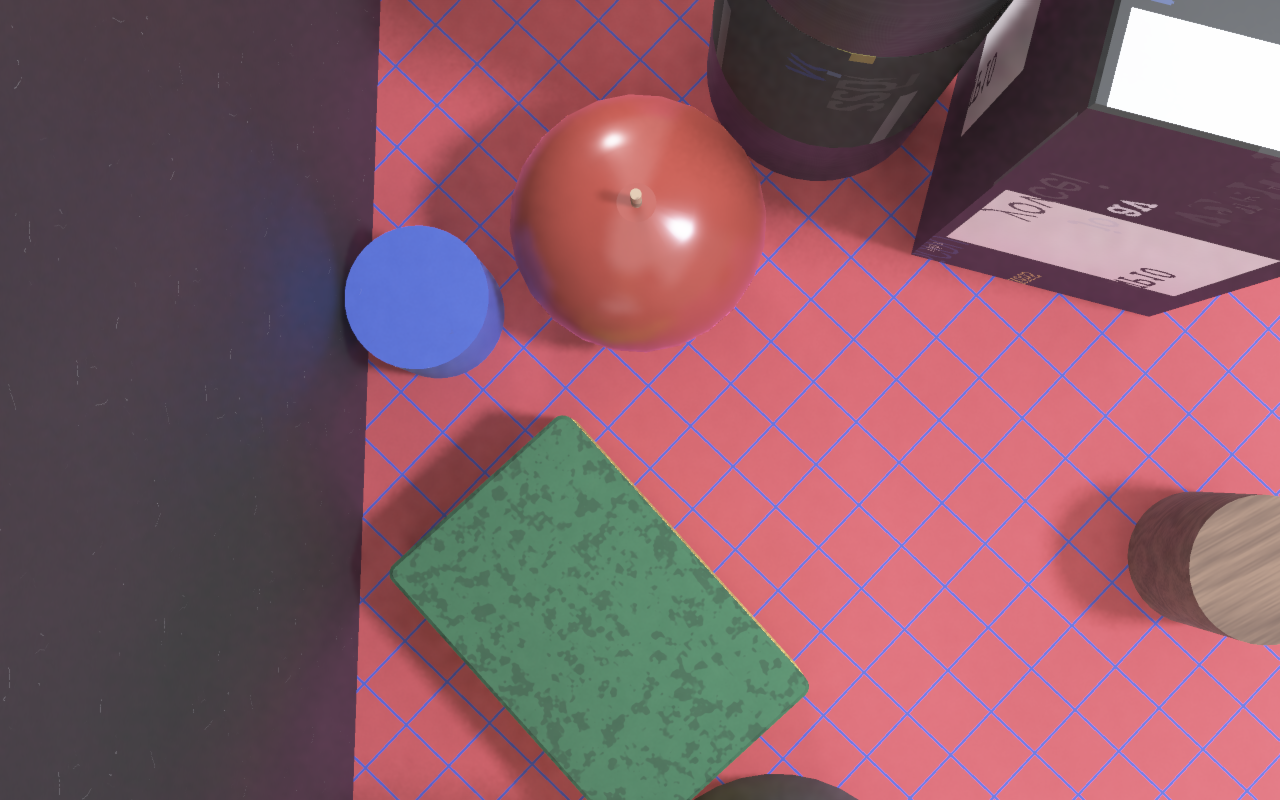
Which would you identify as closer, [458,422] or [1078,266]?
[1078,266]

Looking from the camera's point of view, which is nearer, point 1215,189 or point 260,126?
point 1215,189

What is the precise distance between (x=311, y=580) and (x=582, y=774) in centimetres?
8.0

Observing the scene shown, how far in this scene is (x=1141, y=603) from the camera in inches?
14.70

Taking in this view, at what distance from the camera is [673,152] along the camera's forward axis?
0.32 m

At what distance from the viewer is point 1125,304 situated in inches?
14.49

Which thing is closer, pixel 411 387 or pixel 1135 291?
pixel 1135 291

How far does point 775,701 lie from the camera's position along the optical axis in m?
0.34

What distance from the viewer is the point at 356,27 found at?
35.4 cm

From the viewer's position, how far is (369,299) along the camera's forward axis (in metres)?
0.34

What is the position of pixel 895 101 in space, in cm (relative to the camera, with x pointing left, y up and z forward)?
(-5.4, 6.3, 30.0)

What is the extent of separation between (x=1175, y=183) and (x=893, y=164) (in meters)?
0.13

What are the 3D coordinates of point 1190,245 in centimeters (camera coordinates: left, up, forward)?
(-11.3, 3.2, 29.1)

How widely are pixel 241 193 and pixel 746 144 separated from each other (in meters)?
0.15

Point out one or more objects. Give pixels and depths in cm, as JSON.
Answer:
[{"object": "cylinder", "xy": [424, 302], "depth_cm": 34.3}]

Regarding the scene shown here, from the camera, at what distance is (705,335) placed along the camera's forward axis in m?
0.38

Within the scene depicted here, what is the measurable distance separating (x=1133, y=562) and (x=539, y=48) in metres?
0.21

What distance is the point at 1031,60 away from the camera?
0.28m
